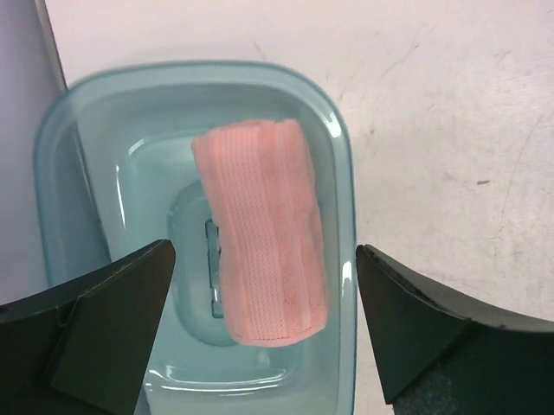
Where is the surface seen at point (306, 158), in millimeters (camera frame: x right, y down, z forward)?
(25, -42, 271)

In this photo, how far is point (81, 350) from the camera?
8.1 cm

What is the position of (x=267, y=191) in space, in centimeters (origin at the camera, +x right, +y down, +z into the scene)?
(-0.6, -1.5, 25.9)

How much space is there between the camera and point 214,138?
0.845ft

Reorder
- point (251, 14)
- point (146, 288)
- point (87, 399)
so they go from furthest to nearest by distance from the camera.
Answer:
point (251, 14), point (146, 288), point (87, 399)

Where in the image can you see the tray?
(341, 164)

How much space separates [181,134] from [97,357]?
26.9cm

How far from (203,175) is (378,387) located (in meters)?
0.302

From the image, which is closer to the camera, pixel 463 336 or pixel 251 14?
pixel 463 336

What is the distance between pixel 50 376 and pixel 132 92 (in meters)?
0.256

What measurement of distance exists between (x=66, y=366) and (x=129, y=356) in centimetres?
3.4

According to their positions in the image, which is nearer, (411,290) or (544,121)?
(411,290)

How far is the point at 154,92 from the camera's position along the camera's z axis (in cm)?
28.1

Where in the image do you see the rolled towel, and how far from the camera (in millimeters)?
[264, 229], 262 millimeters

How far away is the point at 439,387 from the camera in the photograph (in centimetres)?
7.4

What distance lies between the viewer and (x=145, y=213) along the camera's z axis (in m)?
0.344

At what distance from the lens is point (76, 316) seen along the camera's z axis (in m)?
0.079

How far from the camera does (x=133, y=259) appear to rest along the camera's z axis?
0.116m

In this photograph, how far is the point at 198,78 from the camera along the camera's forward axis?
25.9cm
